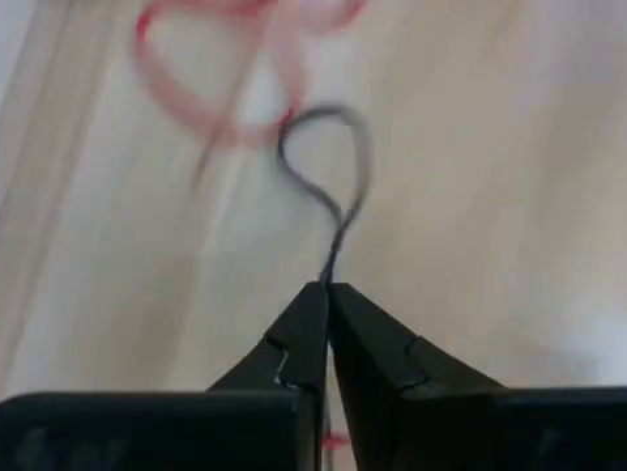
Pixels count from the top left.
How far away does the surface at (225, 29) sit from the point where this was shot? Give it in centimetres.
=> 13.1 cm.
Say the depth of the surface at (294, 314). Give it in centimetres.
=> 8.7 cm.
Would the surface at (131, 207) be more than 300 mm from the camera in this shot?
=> No.
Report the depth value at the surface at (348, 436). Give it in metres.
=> 0.125 m.
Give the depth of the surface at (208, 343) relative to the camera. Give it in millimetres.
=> 122 mm.
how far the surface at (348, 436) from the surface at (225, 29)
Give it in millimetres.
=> 129 mm.
